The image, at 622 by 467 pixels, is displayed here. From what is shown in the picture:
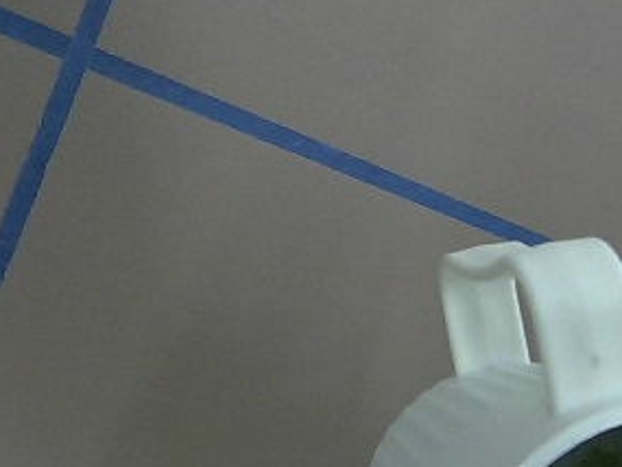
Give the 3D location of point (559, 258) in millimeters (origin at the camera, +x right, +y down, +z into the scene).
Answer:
(51, 5, 207)

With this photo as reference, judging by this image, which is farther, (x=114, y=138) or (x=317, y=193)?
(x=317, y=193)

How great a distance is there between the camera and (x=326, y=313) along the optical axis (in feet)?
1.637

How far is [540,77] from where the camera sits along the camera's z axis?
537 millimetres

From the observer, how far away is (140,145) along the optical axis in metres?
0.441

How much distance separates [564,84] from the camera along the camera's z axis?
1.789 ft

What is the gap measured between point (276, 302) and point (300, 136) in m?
0.079

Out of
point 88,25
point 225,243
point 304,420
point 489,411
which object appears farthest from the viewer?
point 304,420

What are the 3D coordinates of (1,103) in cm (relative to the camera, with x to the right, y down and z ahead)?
(-12.3, -5.2, 41.1)

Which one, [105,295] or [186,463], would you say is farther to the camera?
[186,463]

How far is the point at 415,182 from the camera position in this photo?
0.510 metres

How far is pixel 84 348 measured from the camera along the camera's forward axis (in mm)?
445

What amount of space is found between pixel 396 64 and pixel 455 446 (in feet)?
1.002

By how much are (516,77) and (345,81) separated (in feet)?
0.342

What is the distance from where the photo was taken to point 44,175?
42.4 cm

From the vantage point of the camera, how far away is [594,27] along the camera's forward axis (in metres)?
0.549

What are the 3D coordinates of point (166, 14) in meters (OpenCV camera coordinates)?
(-0.062, -0.094, 0.435)

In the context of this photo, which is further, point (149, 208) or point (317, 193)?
point (317, 193)

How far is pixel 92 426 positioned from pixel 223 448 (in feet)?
0.213

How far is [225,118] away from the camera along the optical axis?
0.457 metres

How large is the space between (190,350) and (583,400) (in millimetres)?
290

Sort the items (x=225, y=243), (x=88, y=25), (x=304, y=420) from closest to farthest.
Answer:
(x=88, y=25) → (x=225, y=243) → (x=304, y=420)

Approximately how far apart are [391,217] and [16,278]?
182 mm
